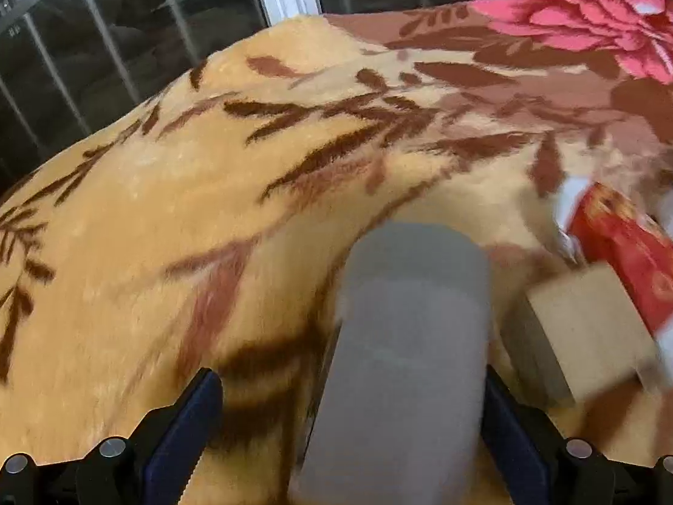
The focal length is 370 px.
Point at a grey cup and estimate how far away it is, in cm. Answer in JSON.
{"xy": [399, 369], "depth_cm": 8.3}
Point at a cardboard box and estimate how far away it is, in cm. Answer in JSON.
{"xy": [582, 339], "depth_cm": 9.1}
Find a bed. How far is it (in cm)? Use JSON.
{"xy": [132, 248], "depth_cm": 19.5}
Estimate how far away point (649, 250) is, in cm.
9.7
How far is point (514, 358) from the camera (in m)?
0.119
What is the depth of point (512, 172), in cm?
17.8
